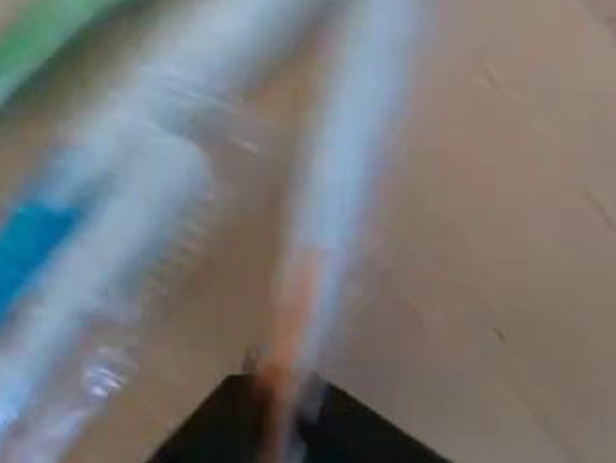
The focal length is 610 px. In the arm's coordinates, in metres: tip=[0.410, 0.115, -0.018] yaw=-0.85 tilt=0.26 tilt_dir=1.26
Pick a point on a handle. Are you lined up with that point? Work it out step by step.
Handle: at (282, 350)
Spot straight below the gripper: (283, 404)
Offset right in the picture: about 0.000 m
Offset up in the picture: about 0.012 m
Picture right, in the arm's axes = (cos(yaw), sin(yaw)) = (cos(-0.85), sin(-0.85)) = (0.660, -0.751)
Picture up, in the arm's axes = (-sin(yaw), cos(yaw)) = (0.751, 0.660)
Move = offset right * picture right + offset up * picture up = 0.000 * (0.660, -0.751) + 0.012 * (0.751, 0.660) = (0.009, 0.008) m
Target = tip + move = (0.410, 0.115) + (0.009, 0.008) = (0.419, 0.123) m
Distance to move = sqrt(0.009^2 + 0.008^2) = 0.012 m
Lined up (within 0.02 m)? 0.012 < 0.02, so yes
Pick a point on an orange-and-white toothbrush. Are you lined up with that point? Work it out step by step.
Orange-and-white toothbrush: at (325, 211)
Spot straight below the gripper: (283, 404)
Offset right in the picture: about 0.007 m
Offset up in the picture: about 0.034 m
Picture right, in the arm's axes = (cos(yaw), sin(yaw)) = (cos(-0.85), sin(-0.85)) = (0.660, -0.751)
Picture up, in the arm's axes = (-sin(yaw), cos(yaw)) = (0.751, 0.660)
Move = offset right * picture right + offset up * picture up = 0.007 * (0.660, -0.751) + 0.034 * (0.751, 0.660) = (0.030, 0.017) m
Target = tip + move = (0.410, 0.115) + (0.030, 0.017) = (0.440, 0.132) m
Distance to move = sqrt(0.030^2 + 0.017^2) = 0.034 m
Lined up (within 0.02 m)? 0.034 >= 0.02, so no
